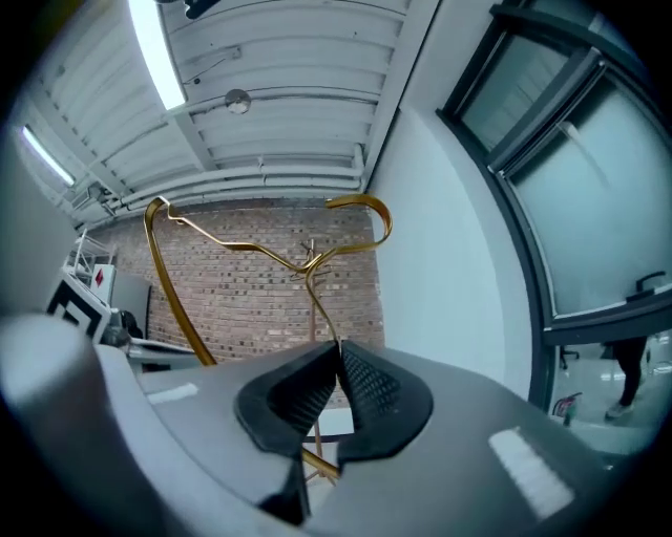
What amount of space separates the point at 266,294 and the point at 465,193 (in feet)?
5.083

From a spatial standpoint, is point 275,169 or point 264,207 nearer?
point 275,169

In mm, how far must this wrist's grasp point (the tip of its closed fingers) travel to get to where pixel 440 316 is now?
783

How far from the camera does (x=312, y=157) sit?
1538mm

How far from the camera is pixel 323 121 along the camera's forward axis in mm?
1147

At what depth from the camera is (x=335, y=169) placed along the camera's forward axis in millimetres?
1300

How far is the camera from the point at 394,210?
1181 millimetres

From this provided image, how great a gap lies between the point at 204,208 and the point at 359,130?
1.938 meters

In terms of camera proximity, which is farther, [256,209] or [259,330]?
[256,209]

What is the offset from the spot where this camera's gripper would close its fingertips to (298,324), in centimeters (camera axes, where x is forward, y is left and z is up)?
(121.0, 35.2, -45.8)

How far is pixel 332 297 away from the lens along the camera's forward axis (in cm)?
142.2

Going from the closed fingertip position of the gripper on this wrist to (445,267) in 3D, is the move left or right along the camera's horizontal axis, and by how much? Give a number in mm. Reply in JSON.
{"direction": "right", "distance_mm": 500}

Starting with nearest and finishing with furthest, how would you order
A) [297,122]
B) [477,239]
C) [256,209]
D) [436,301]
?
[477,239] → [436,301] → [297,122] → [256,209]

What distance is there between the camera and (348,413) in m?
1.127

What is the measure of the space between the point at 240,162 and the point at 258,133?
447 millimetres

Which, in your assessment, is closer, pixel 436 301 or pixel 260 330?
pixel 436 301

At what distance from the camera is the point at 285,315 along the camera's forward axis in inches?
52.15

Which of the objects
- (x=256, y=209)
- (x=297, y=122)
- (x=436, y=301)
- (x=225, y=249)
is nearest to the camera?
(x=436, y=301)

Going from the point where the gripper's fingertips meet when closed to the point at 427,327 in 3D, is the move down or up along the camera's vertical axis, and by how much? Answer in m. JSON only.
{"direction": "down", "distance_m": 0.283}

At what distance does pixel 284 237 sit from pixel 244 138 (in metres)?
1.121

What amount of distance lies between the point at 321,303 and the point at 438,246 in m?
1.037

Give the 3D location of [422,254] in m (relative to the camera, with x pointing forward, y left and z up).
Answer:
(0.842, -0.471, 0.068)

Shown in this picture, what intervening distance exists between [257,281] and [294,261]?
393 millimetres

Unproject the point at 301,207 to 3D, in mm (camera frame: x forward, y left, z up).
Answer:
(1653, 416, 650)

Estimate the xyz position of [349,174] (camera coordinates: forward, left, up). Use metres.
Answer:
(1.338, -0.085, 0.844)

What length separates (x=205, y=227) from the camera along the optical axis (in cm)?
144.1

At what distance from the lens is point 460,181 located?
0.529 metres
